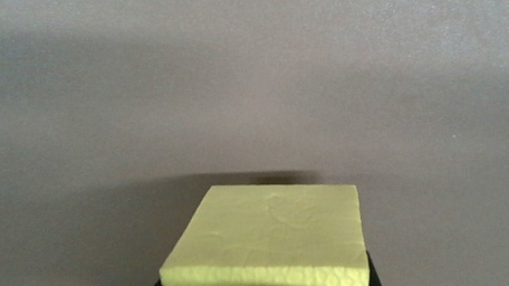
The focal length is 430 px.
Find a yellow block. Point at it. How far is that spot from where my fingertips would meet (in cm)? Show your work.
Where the fingertips would meet: pixel (275, 283), depth ≈ 16.4 cm
Yellow block: pixel (266, 272), depth ≈ 12.3 cm
Forward = object depth - fingertip depth = 12.3 - 16.4 = -4.1 cm
Right of the fingertips ≈ 0.0 cm
Down from the fingertips ≈ -1.9 cm
Total distance = sqrt(forward^2 + right^2 + down^2) = sqrt((-4.1)^2 + 0.0^2 + (-1.9)^2) = 4.5 cm
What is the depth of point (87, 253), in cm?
20.1
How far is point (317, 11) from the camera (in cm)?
19.1
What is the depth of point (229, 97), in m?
0.194
